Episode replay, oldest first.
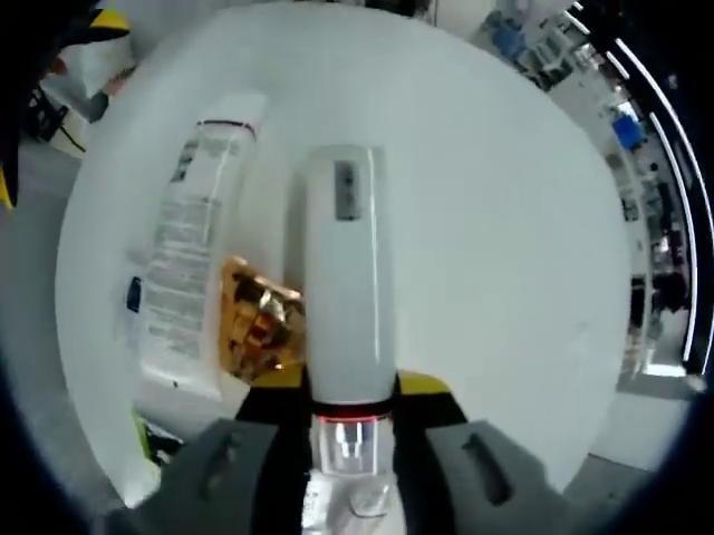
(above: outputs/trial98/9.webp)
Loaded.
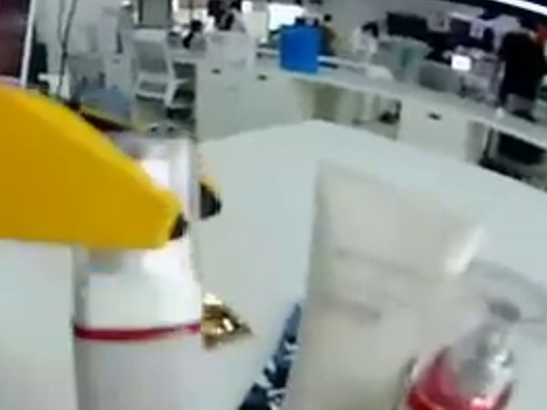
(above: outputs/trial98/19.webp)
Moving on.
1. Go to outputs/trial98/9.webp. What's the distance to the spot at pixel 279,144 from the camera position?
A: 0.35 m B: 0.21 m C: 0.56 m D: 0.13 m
D: 0.13 m
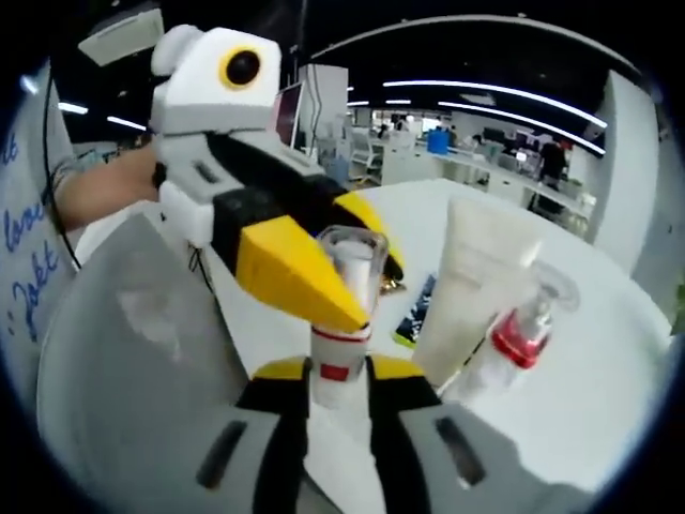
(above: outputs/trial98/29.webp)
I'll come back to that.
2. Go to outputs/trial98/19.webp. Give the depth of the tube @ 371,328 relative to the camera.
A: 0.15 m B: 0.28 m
A: 0.15 m
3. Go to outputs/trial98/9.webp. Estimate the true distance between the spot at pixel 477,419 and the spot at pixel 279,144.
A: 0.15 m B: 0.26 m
B: 0.26 m
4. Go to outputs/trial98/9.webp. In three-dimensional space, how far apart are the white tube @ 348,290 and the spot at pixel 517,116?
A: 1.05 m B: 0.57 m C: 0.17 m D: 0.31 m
D: 0.31 m
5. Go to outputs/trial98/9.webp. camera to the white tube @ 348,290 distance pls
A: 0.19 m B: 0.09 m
B: 0.09 m
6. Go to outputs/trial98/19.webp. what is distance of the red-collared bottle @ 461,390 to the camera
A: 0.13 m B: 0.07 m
A: 0.13 m
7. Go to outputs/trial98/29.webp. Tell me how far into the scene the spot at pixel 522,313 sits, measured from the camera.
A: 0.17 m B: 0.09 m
B: 0.09 m
